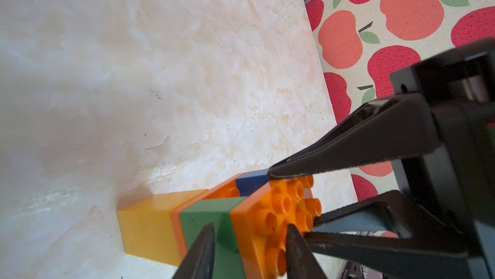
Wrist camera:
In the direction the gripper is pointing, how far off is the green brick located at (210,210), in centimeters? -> approx. 1.0 cm
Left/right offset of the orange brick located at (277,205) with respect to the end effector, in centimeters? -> 1.3 cm to the right
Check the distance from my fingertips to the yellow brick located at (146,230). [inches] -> approx. 3.4 in
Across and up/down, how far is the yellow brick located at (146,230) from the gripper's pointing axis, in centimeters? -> 6.9 cm to the left / 4.2 cm down
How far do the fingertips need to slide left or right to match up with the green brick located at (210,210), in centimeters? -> 1.9 cm to the left
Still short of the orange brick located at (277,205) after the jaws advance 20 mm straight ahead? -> no
